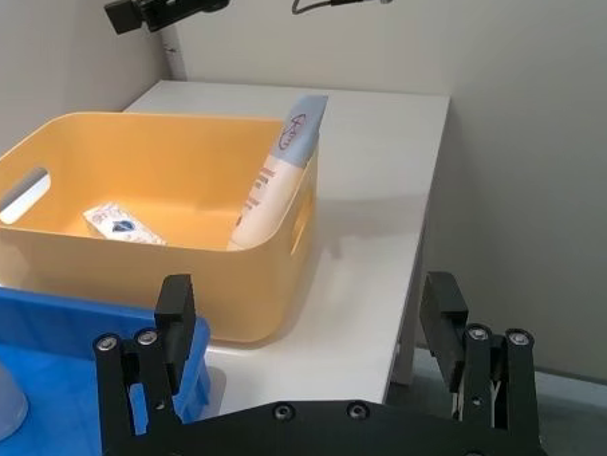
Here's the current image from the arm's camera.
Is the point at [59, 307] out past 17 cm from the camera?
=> yep
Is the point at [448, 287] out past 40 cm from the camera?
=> nope
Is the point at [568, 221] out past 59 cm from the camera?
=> yep
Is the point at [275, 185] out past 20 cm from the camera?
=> yep
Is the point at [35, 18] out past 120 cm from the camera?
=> nope
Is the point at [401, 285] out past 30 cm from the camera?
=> yep
